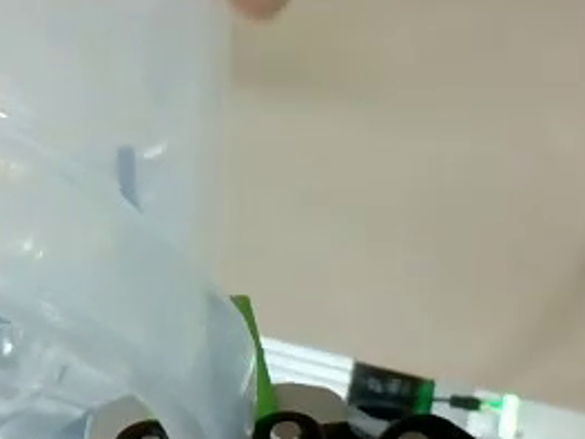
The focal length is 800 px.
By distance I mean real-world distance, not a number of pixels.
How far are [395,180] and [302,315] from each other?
140mm

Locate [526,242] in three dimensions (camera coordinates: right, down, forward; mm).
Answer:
(120, 13, 404)

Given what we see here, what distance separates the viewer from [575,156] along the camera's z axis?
352 millimetres

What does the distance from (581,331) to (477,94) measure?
0.188m

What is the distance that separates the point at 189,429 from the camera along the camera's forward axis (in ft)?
0.362

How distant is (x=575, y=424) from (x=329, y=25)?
0.451m

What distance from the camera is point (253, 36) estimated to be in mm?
336

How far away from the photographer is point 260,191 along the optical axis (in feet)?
1.364

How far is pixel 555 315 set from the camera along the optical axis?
0.445 metres

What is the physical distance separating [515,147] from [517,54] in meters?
0.053

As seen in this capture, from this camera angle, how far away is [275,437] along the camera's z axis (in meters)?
0.111

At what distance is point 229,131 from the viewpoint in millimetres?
386

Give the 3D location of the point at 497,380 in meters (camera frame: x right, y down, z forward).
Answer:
(0.135, 0.105, 0.510)

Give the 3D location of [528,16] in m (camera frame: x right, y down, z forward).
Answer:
(0.094, -0.078, 0.302)

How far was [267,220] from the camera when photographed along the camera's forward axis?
1.417 feet

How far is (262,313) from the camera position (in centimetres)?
50.7
